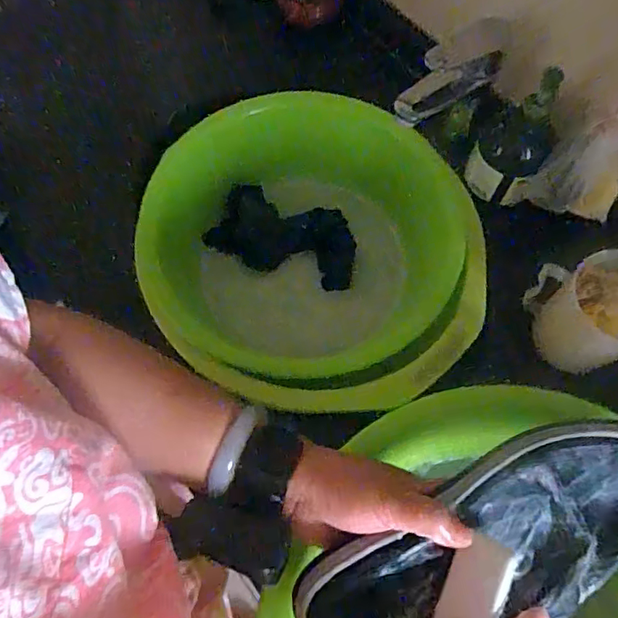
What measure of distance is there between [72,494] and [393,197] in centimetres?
50.8

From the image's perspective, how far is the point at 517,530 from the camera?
334 millimetres

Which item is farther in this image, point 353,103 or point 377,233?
point 377,233

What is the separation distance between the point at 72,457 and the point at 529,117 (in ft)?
1.795

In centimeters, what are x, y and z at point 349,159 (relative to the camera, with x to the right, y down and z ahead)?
(5.1, -18.0, 61.8)

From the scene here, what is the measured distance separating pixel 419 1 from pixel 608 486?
1.351 feet

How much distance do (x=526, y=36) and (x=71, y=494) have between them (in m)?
0.523

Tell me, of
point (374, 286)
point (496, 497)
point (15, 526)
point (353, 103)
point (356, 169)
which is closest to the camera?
point (15, 526)

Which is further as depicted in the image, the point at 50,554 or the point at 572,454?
the point at 572,454

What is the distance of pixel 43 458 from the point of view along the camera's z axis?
237mm

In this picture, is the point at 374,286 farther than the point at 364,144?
Yes

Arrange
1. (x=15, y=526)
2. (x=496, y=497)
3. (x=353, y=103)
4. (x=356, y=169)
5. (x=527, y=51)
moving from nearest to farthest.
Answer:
(x=15, y=526) → (x=496, y=497) → (x=527, y=51) → (x=353, y=103) → (x=356, y=169)

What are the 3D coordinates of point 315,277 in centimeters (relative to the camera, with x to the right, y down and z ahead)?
(1.1, -4.3, 68.9)

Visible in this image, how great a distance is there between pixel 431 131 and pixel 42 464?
50.9 centimetres

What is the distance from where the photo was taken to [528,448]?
33.1 centimetres

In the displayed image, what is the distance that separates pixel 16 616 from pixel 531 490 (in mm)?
291

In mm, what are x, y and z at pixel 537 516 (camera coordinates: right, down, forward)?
(153, 138, 335)

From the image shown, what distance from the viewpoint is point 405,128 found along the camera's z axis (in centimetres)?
58.2

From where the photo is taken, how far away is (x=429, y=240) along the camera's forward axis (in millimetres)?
665

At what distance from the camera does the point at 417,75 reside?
52.5 centimetres

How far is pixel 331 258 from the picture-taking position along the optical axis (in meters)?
0.677

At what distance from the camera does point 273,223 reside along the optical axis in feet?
2.126

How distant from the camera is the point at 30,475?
0.231 m
